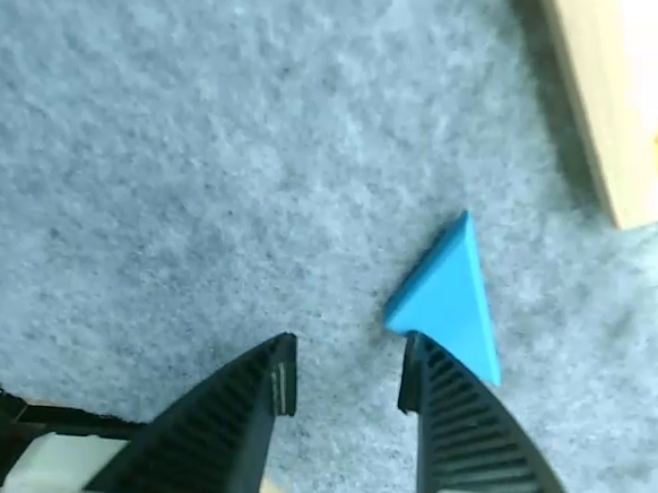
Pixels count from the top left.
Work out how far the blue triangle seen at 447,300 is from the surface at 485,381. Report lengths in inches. 1.3
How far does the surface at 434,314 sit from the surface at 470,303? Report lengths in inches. 0.3
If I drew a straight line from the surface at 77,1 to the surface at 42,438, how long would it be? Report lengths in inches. 5.0
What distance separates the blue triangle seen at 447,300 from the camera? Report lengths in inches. 4.7
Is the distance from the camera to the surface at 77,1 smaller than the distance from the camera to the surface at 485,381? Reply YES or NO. YES
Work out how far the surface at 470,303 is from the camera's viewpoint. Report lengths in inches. 4.7
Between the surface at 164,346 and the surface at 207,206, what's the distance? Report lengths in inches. 1.8
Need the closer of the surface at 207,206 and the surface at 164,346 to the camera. surface at 207,206
